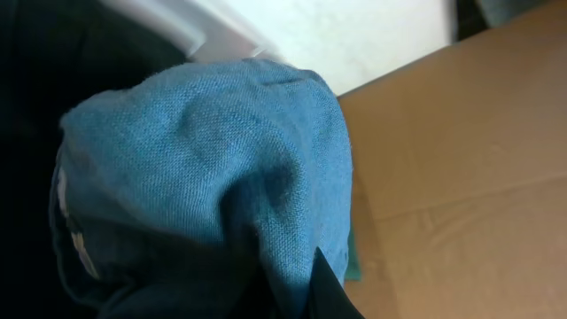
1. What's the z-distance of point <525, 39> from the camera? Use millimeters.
709 millimeters
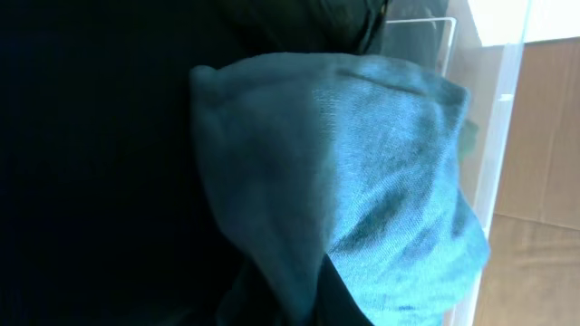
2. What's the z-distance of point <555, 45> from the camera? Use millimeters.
662 millimeters
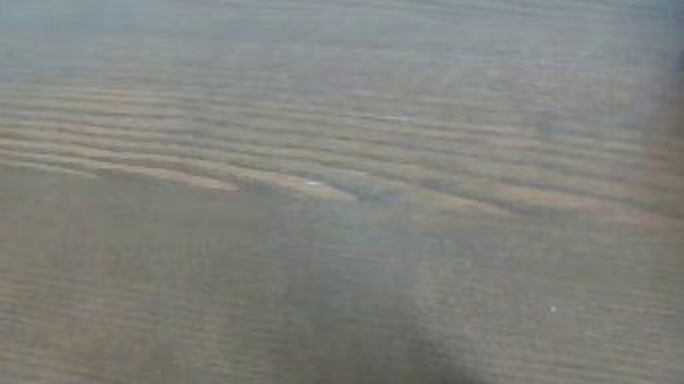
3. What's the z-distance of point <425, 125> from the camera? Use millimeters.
369 millimeters
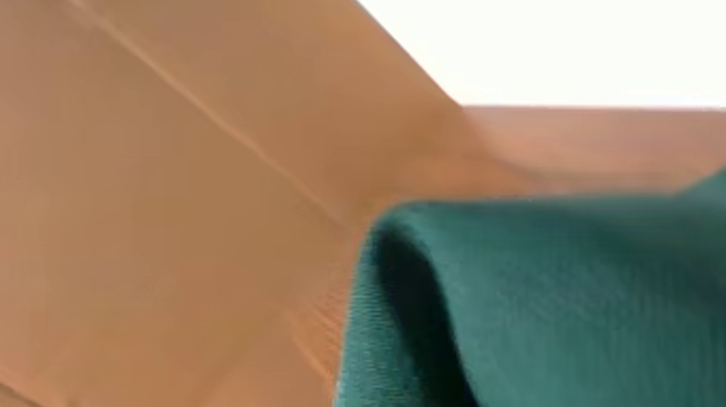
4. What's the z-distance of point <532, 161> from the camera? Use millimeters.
634 millimeters
